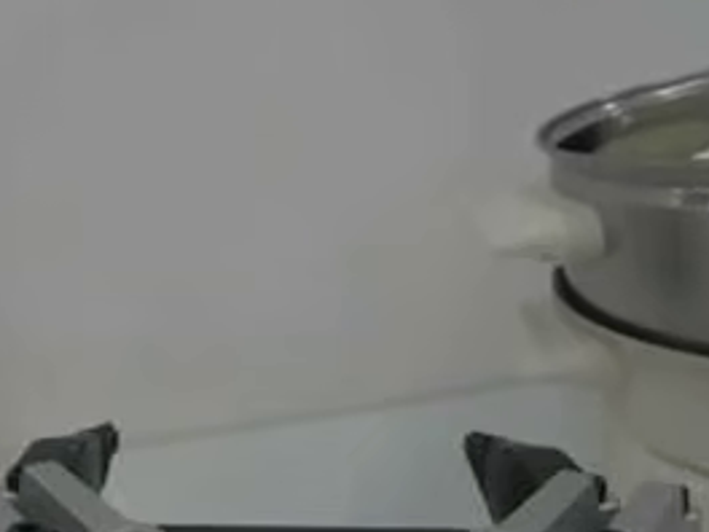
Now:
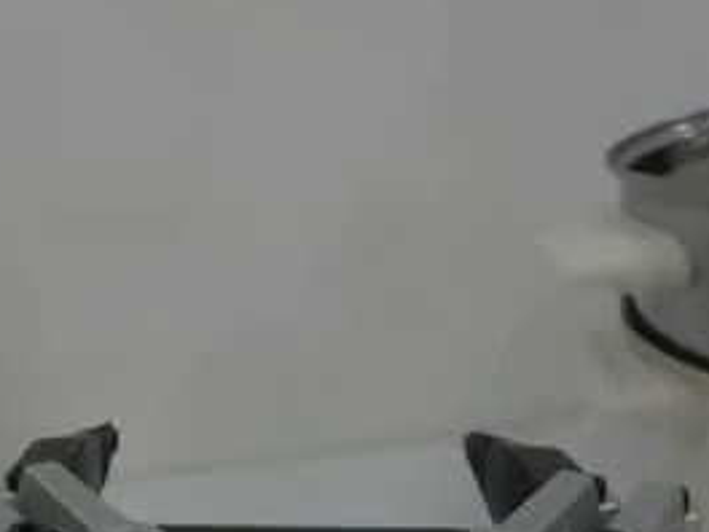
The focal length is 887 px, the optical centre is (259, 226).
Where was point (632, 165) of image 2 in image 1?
[561, 143]
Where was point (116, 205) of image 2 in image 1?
[80, 187]
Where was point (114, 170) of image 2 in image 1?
[76, 152]
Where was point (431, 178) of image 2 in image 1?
[384, 156]
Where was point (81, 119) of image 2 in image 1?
[44, 103]
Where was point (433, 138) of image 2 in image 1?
[385, 117]
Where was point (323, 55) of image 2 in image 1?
[278, 37]
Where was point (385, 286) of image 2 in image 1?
[342, 260]
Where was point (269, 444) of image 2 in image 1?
[234, 416]
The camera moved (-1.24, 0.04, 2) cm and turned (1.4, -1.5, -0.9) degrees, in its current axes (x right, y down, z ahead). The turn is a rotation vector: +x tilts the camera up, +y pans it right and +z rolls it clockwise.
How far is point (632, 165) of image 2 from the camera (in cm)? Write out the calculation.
Match in image 1: (561, 143)
Lens distortion: small
With the camera's turn undone = (561, 143) rotated by (-1.4, 1.5, 0.9) degrees = (588, 169)
Disparity in x = 588 - 632 = -44 px
Pixels from centre = 588 - 259 = 329 px
Depth = (focal length * move right - pixels from centre * move ahead) / disparity = (887 * (-1.24) - 329 * 2) / (-44) = (-1099.88 - 658) / (-44) = -1757.88 / (-44) = 40.0 cm
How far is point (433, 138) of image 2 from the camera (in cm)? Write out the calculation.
Match in image 1: (385, 117)
Lens distortion: small
With the camera's turn undone = (385, 117) rotated by (-1.4, 1.5, 0.9) degrees = (410, 141)
Disparity in x = 410 - 433 = -23 px
Pixels from centre = 410 - 259 = 151 px
Depth = (focal length * move right - pixels from centre * move ahead) / disparity = (887 * (-1.24) - 151 * 2) / (-23) = (-1099.88 - 302) / (-23) = -1401.88 / (-23) = 61.0 cm
